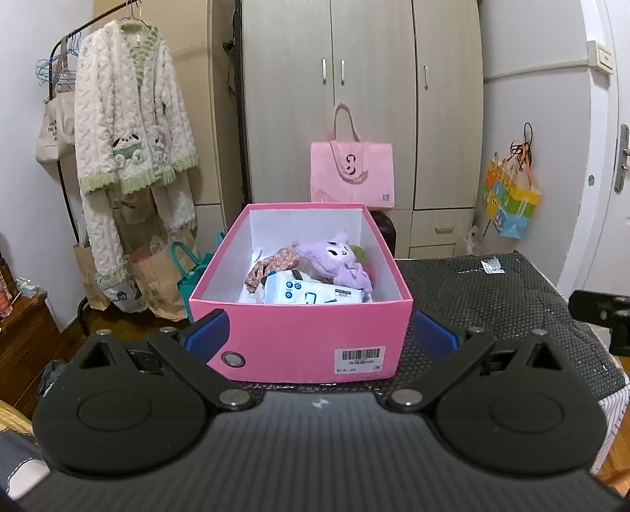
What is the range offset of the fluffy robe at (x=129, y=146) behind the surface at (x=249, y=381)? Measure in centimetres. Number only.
50.0

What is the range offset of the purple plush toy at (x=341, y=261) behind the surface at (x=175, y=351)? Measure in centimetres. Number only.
31.5

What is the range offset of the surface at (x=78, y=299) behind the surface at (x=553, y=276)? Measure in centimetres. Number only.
40.2

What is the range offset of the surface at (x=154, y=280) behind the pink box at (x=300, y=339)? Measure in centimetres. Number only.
77.5

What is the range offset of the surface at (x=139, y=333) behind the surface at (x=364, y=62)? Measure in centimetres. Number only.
22.2

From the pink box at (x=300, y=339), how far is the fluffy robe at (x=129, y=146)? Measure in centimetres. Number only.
90.5

